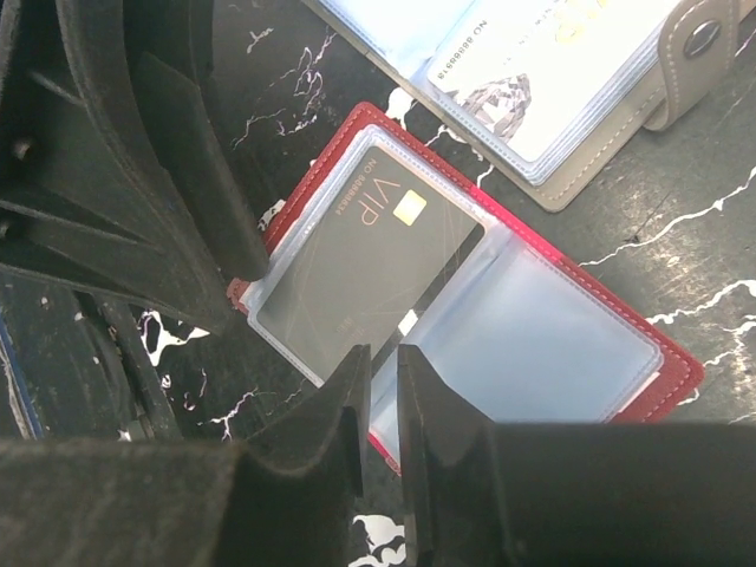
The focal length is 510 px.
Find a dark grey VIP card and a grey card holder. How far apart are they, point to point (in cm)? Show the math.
Dark grey VIP card: at (390, 242), depth ~ 19.0 cm
Grey card holder: at (546, 105), depth ~ 17.2 cm
Gap across the image ~ 6.9 cm
Depth gap = 19.0 - 17.2 = 1.8 cm
Distance = sqrt(gap across the image**2 + depth gap**2) = sqrt(6.9**2 + 1.8**2) = 7.1 cm
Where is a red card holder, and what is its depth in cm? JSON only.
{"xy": [678, 375], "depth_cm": 16.2}
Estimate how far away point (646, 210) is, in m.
0.172
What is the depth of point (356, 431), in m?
0.088
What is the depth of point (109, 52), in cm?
12.6
